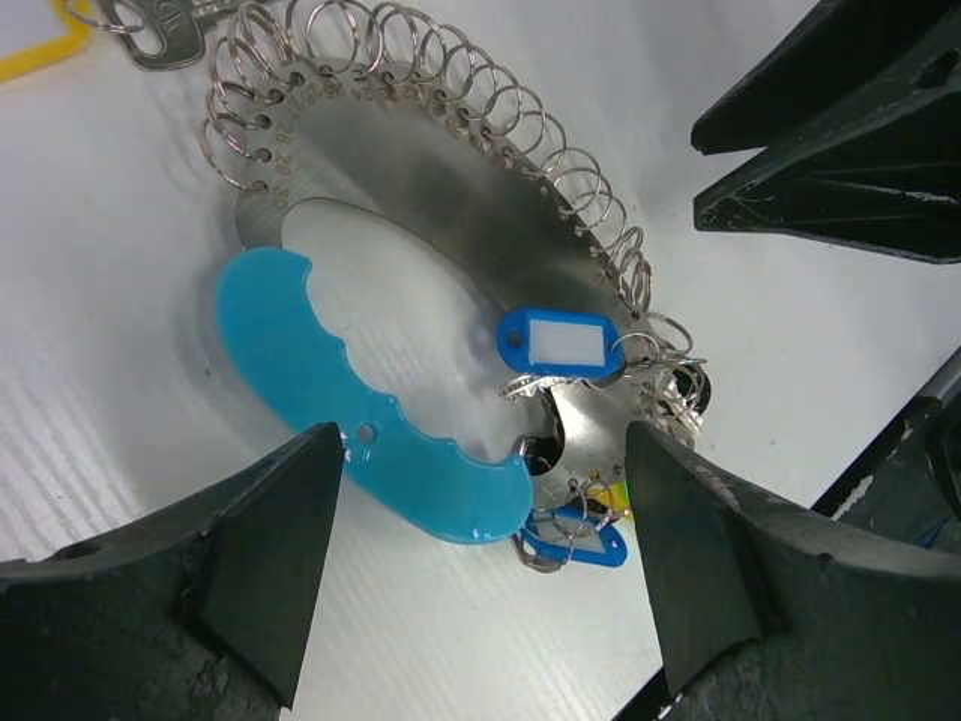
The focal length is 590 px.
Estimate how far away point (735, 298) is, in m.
0.26
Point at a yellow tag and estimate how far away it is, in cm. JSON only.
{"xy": [41, 33], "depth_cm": 14.3}
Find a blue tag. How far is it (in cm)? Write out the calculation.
Pixel: (542, 341)
Opposite edges: (557, 374), (562, 312)
Size in pixels = √((562 - 557)² + (374 - 312)²) = 62 px
Real size ≈ 2.2 cm
Distance = focal length × real size / size in pixels = 590 × 2.2 / 62 = 20.9 cm
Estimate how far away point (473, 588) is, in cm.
19.9
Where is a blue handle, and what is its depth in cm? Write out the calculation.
Pixel: (461, 499)
Opposite edges: (223, 272), (507, 537)
Size in pixels = √((507 - 223)² + (537 - 272)²) = 388 px
Real size ≈ 11.2 cm
Distance = focal length × real size / size in pixels = 590 × 11.2 / 388 = 17.0 cm
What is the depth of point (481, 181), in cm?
20.0
